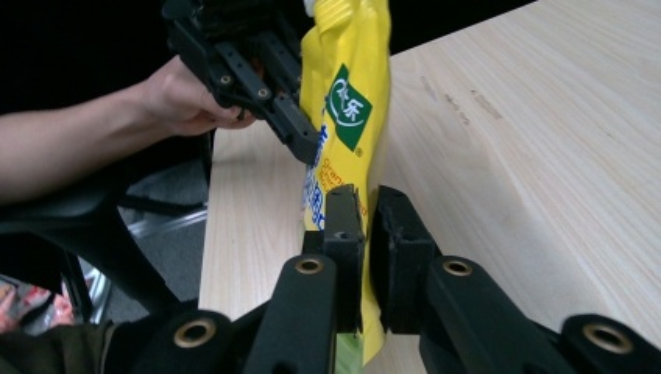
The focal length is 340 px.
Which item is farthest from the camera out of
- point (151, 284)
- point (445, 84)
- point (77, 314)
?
point (77, 314)

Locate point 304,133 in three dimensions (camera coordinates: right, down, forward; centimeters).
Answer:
(-1.4, -3.0, 18.8)

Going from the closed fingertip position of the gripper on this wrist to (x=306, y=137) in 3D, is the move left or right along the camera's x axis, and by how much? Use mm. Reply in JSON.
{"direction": "left", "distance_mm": 22}

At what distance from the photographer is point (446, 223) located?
0.819ft

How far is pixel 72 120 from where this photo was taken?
1.075ft

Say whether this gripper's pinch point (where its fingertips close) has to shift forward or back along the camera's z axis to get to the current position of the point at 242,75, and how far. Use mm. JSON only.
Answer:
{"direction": "forward", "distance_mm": 95}

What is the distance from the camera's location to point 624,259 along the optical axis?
0.20 metres

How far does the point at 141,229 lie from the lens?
1.40 metres

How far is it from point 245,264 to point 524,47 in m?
0.35

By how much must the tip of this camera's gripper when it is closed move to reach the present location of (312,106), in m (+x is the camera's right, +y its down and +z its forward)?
(-0.018, -0.050, 0.074)

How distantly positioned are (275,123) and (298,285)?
149mm

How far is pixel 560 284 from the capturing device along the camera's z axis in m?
0.20

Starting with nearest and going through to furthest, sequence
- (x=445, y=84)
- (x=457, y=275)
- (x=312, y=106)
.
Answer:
(x=457, y=275) < (x=312, y=106) < (x=445, y=84)

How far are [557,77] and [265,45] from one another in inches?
10.49

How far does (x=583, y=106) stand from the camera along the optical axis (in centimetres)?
27.9

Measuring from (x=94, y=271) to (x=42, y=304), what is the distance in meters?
0.17

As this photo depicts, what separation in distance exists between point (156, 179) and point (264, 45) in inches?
61.80

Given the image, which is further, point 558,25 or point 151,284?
point 151,284

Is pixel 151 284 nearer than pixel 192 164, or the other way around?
pixel 151 284

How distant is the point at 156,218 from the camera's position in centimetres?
140.9

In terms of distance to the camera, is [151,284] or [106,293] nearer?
[151,284]

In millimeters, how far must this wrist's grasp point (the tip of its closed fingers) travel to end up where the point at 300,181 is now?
220

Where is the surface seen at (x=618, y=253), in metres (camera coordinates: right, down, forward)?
(0.173, 0.040, 0.202)

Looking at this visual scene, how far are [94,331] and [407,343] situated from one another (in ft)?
1.25

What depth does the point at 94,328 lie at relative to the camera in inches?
15.61

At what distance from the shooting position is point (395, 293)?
77 mm

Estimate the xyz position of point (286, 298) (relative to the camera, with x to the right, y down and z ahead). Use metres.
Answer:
(-0.008, 0.020, 0.059)
